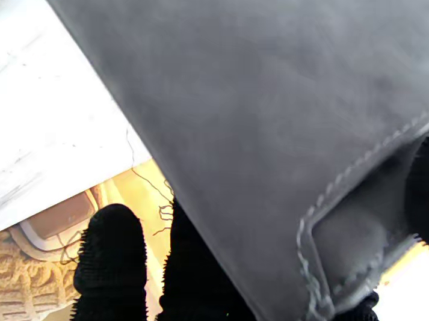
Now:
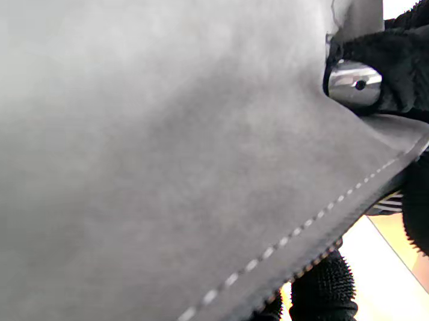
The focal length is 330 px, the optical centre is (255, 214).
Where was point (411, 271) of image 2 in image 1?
out of view
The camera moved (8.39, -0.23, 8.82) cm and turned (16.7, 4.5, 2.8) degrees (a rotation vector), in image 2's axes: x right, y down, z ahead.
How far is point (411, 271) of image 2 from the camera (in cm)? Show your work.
In image 1: out of view, so can't triangulate
Depth by eye ≈ 67.2 cm
